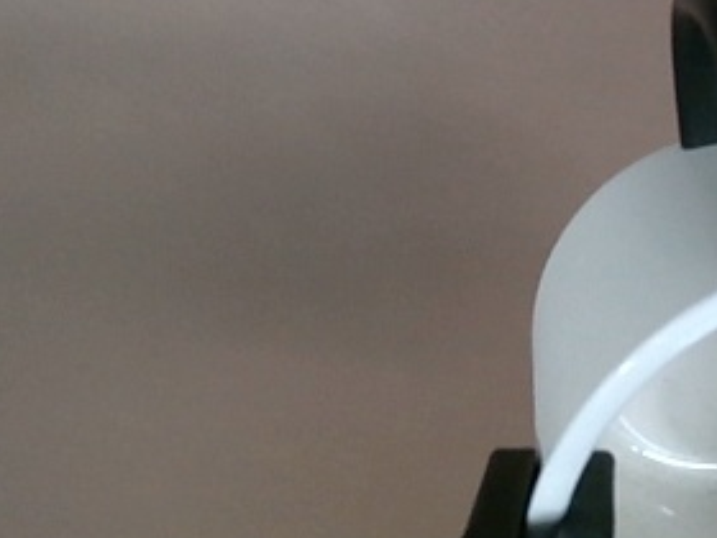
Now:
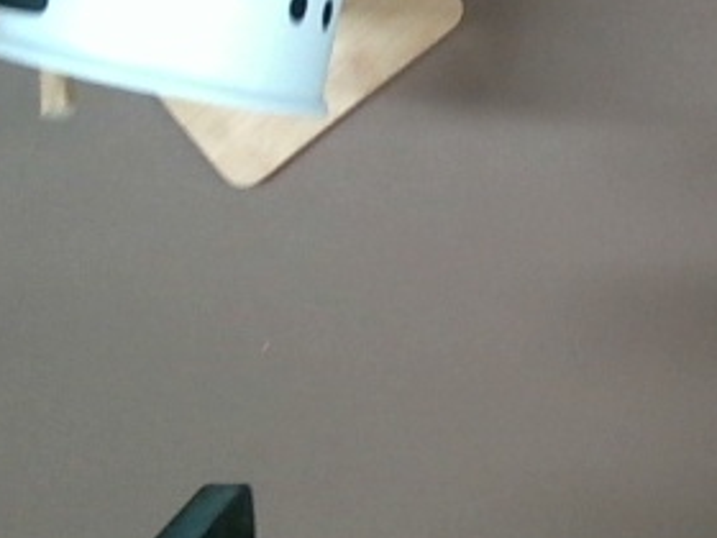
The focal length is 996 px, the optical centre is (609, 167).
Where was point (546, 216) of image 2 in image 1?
[93, 17]
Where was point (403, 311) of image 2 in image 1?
out of view
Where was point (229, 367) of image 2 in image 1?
out of view
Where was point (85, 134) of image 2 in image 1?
out of view
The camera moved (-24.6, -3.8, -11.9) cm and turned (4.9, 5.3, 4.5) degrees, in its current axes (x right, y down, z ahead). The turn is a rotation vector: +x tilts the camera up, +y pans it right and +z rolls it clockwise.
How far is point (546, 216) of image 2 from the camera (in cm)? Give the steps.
In image 1: (93, 17)
Lens distortion: small
Without the rotation = (93, 17) rotated by (-4.9, -5.3, -4.5) degrees = (-33, 144)
Disparity in x = -33 - 546 = -579 px
Pixels from centre = -33 - 609 = -642 px
Depth = (focal length * move right - pixels from centre * move ahead) / disparity = (996 * (-24.6) - (-642) * (-11.9)) / (-579) = (-24501.6 - 7639.8) / (-579) = -32141.4 / (-579) = 55.5 cm
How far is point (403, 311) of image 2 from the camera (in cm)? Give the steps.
In image 1: out of view, so can't triangulate
Depth by eye ~ 55.4 cm
